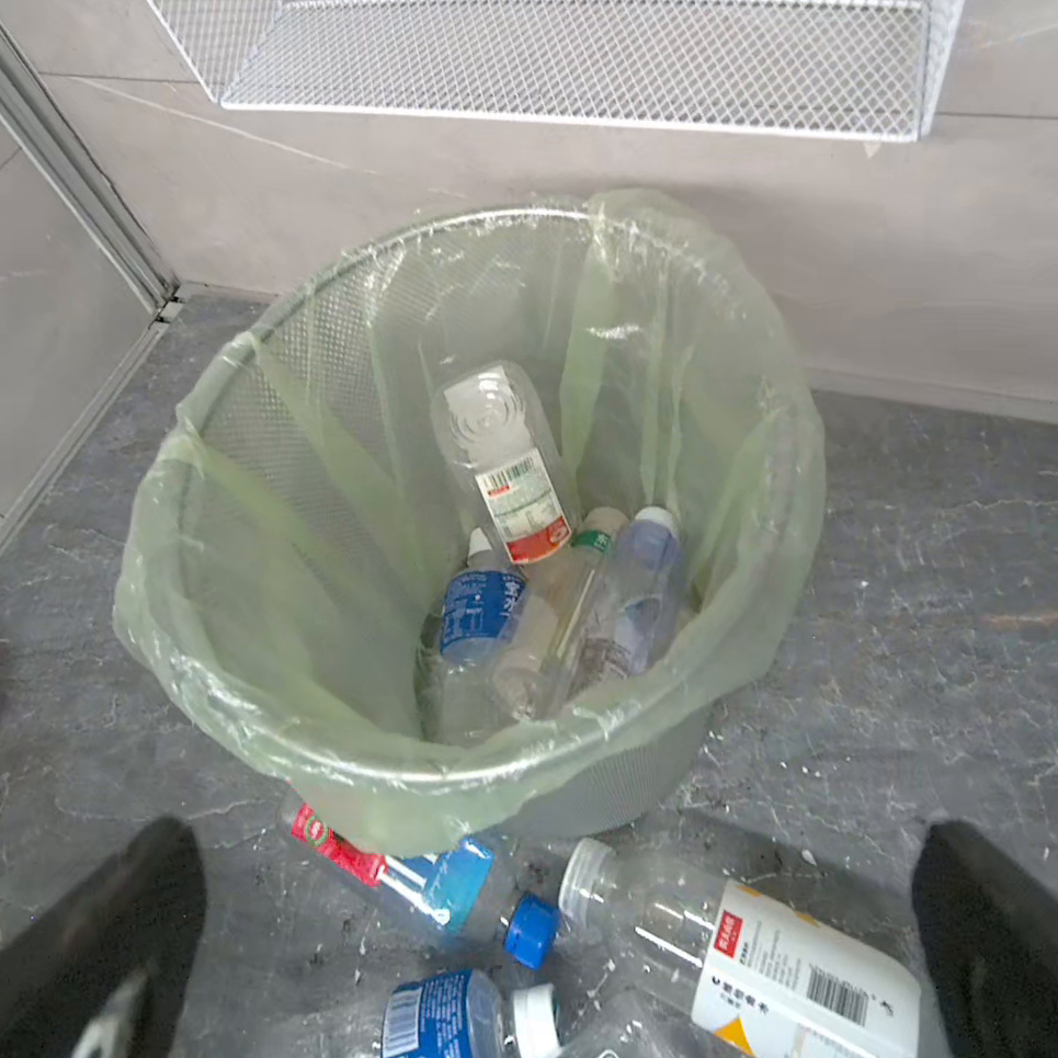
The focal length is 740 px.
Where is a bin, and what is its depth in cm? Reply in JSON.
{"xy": [262, 568], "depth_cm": 33.8}
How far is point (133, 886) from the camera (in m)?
0.08
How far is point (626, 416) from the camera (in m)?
0.42
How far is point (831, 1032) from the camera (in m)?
0.35
